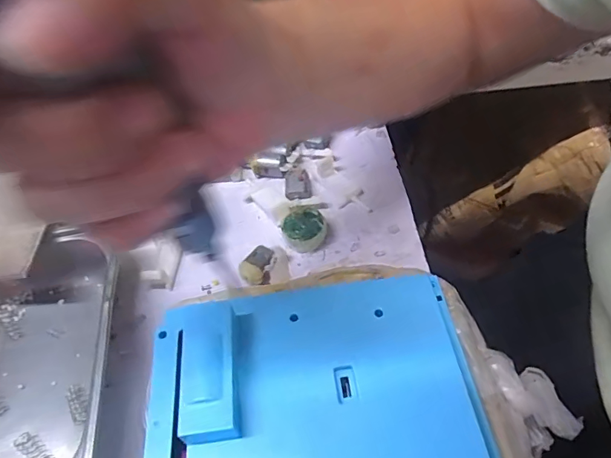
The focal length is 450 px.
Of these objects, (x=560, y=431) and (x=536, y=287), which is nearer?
(x=560, y=431)

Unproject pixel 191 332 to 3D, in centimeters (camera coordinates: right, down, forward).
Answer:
(-5.6, 5.1, 21.7)

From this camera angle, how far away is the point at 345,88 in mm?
211

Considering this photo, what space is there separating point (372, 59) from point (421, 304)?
130mm

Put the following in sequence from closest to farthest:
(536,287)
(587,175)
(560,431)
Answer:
(560,431) < (536,287) < (587,175)

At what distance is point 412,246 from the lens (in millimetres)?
328

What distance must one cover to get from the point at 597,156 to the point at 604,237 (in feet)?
1.374

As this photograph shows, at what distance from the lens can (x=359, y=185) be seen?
14.49 inches

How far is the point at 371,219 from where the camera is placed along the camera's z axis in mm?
348

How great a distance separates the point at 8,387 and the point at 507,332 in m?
0.356

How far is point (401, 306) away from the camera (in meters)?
0.239

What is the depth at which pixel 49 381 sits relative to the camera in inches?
10.80

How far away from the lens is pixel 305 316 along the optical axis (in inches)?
9.29

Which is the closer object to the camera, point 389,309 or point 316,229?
point 389,309

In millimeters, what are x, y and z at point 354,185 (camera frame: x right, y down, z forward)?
(40, -36, 367)

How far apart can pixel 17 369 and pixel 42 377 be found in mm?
18

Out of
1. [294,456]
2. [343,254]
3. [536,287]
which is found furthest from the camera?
[536,287]

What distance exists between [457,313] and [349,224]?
11.5 cm

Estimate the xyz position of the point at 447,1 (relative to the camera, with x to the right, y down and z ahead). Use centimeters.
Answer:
(8.2, -13.2, 25.8)

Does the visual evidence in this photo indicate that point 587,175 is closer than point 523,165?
Yes

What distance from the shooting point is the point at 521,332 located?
1.164 ft

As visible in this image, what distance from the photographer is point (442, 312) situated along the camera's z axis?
244 millimetres

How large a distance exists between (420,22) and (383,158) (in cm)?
14.6
